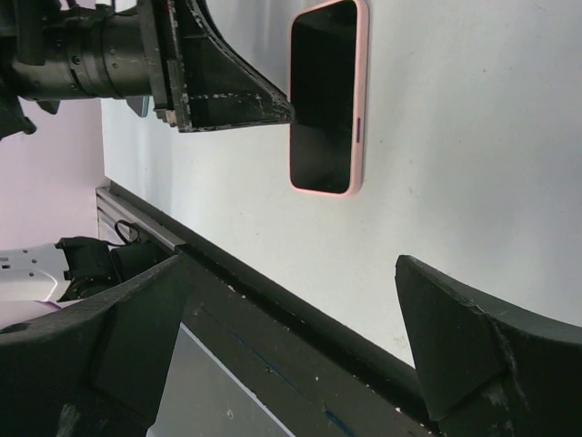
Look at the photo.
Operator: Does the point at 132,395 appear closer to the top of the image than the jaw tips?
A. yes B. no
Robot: B
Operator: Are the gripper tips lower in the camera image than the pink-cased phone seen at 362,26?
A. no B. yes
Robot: B
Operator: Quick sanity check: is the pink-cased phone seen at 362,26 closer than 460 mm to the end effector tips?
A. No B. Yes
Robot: B
